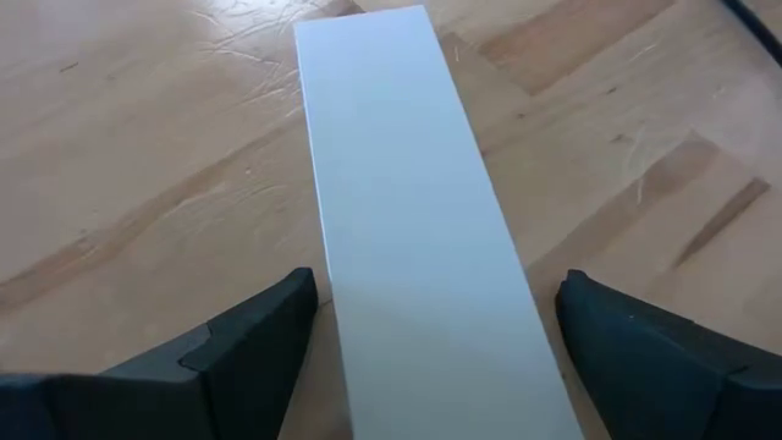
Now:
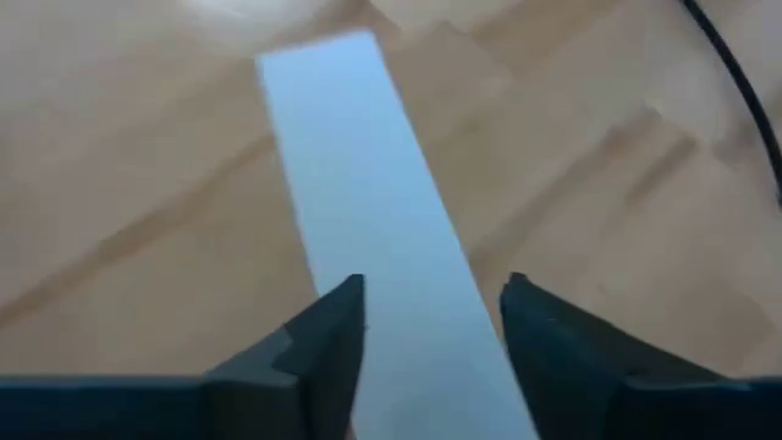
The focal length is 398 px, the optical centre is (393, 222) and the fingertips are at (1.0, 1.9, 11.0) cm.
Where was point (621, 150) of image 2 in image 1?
[670, 192]
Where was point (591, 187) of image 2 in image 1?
[635, 240]
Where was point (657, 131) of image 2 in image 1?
[715, 170]
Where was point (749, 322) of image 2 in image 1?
out of view
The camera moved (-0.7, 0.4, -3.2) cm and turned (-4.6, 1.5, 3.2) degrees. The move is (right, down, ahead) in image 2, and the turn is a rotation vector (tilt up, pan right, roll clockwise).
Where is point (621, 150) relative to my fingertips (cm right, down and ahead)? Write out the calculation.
In image 1: (670, 192)
Lens distortion: small
With the camera's turn undone = (670, 192) rotated by (4.6, -1.5, -3.2) degrees = (655, 145)
Shift in x = 655 - 621 = 34 px
Pixels from centre = 655 - 393 = 262 px
Depth = (focal length * move right - pixels from centre * move ahead) / shift = (398 * (-0.7) - 262 * (-3.2)) / 34 = (-278.6 - (-838.4)) / 34 = 559.8 / 34 = 16.5 cm
Right of the camera = (x - centre x) * depth / focal length = (621 - 393) * 16.5 / 398 = 9.5 cm
Down from the camera = (y - centre y) * depth / focal length = (150 - 222) * 16.5 / 398 = -3.0 cm
From the fingertips = (right, down, depth) - fingertips = (9.5, -3.0, 16.5) - (1.0, 1.9, 11.0) = (8.5, -4.9, 5.5) cm
Between the fingers? no
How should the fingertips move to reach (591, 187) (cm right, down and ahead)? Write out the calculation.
In image 1: (635, 240)
Lens distortion: small
With the camera's turn undone = (635, 240) rotated by (4.6, -1.5, -3.2) degrees = (621, 195)
Shift in x = 621 - 591 = 30 px
Pixels from centre = 621 - 393 = 228 px
Depth = (focal length * move right - pixels from centre * move ahead) / shift = (398 * (-0.7) - 228 * (-3.2)) / 30 = (-278.6 - (-729.6)) / 30 = 451 / 30 = 15.0 cm
Right of the camera = (x - centre x) * depth / focal length = (591 - 393) * 15.0 / 398 = 7.5 cm
Down from the camera = (y - centre y) * depth / focal length = (187 - 222) * 15.0 / 398 = -1.3 cm
From the fingertips = (right, down, depth) - fingertips = (7.5, -1.3, 15.0) - (1.0, 1.9, 11.0) = (6.5, -3.2, 4.0) cm
Between the fingers? no
